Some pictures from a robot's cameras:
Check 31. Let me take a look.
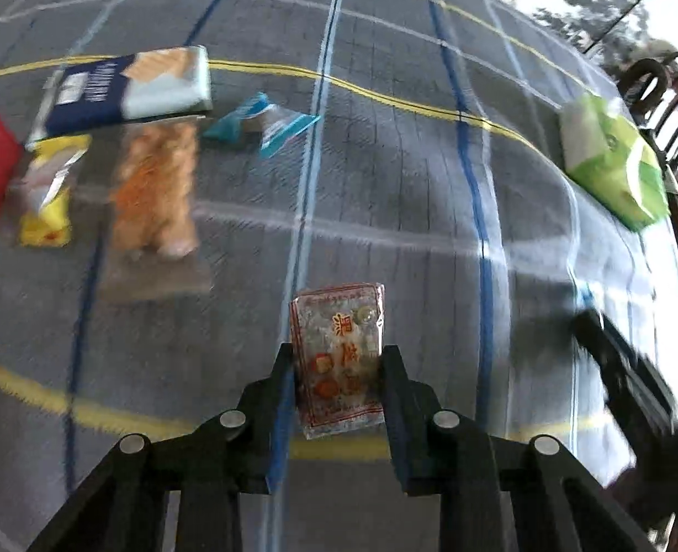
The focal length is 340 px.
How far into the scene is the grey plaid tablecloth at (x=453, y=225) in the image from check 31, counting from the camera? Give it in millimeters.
The grey plaid tablecloth at (x=453, y=225) in the image from check 31 sits about 196 mm away.
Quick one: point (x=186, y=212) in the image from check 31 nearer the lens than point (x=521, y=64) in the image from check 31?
Yes.
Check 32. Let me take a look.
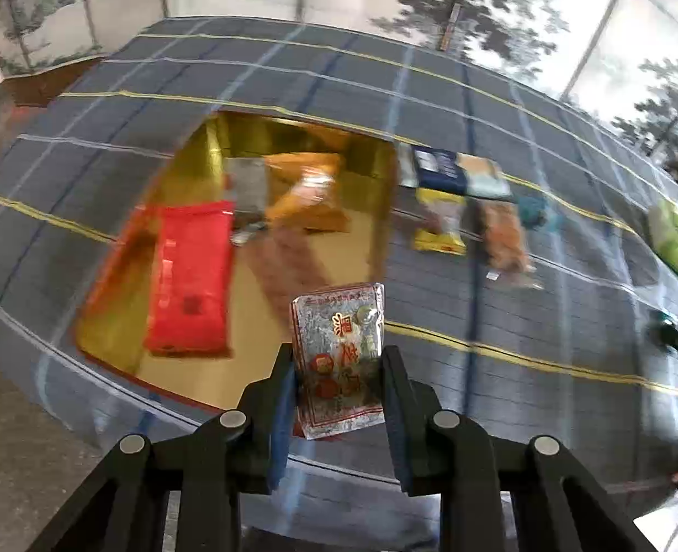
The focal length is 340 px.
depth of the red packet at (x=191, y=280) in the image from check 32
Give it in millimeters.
Somewhere near 223 mm.
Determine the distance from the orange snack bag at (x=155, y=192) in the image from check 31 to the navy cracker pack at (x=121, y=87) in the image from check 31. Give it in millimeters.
It comes to 87 mm.
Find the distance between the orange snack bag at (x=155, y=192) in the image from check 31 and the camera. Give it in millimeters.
Somewhere near 140 mm.
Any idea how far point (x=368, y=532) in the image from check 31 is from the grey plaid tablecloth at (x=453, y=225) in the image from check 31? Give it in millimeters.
It comes to 180 mm.
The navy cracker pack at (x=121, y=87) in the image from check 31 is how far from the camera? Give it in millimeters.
Approximately 151 mm.
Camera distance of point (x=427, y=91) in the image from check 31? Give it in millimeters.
Roughly 228 mm from the viewpoint.
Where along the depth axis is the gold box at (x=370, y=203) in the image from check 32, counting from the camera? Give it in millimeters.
I'd say 302 mm.
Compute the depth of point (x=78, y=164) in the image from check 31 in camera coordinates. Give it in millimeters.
The camera is 147 mm from point (x=78, y=164) in the image from check 31.
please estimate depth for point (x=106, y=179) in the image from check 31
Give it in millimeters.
Estimated at 150 mm.
